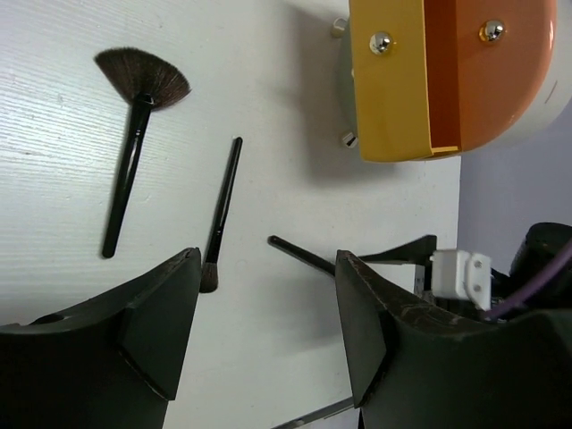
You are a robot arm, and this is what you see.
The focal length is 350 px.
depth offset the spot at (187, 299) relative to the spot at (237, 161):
-257mm
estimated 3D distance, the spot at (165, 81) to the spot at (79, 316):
297mm
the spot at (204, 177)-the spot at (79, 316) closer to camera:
the spot at (79, 316)
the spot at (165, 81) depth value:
326mm
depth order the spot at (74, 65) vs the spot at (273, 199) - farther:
the spot at (273, 199)
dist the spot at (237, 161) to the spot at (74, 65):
171mm
